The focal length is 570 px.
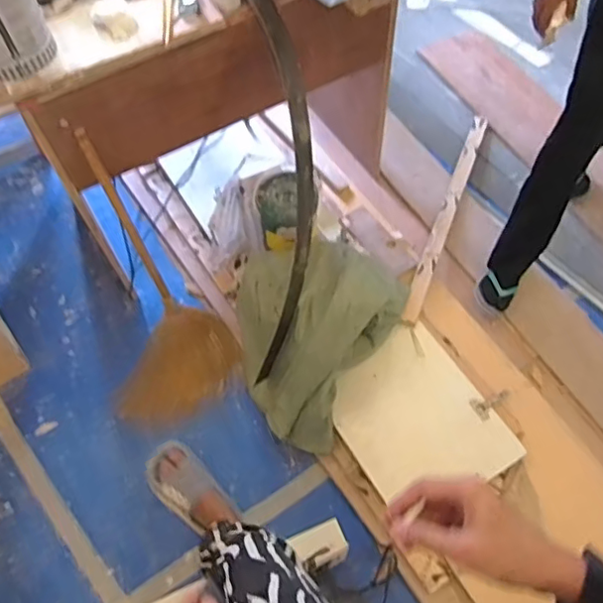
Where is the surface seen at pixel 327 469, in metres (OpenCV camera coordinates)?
(0.070, 0.448, 1.526)

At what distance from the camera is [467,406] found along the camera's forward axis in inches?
60.39

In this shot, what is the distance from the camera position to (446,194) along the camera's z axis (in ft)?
6.498

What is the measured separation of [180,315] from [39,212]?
77.9cm

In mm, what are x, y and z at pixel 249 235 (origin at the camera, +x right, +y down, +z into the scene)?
(-165, -209, 1814)

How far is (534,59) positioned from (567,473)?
188.2 cm

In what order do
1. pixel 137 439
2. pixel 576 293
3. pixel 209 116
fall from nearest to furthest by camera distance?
1. pixel 209 116
2. pixel 137 439
3. pixel 576 293

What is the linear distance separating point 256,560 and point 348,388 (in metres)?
0.758

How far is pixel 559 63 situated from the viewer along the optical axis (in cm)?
245.1

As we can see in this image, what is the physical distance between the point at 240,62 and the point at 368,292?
2.104ft

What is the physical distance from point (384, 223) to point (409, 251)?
0.124m

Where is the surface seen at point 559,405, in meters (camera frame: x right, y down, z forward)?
(0.712, 0.286, 1.579)

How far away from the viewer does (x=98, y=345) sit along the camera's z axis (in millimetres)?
1802

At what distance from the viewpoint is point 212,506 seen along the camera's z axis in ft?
4.178

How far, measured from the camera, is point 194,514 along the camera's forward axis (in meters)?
1.269

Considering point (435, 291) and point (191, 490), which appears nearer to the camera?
point (191, 490)

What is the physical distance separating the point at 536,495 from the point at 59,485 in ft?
4.106

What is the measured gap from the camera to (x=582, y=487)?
1.455 m

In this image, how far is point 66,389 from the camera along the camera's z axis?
1.719m

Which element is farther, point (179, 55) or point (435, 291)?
point (435, 291)

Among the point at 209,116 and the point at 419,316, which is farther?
the point at 419,316

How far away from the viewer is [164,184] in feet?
6.744

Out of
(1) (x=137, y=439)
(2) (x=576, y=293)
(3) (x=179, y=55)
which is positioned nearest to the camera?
(3) (x=179, y=55)
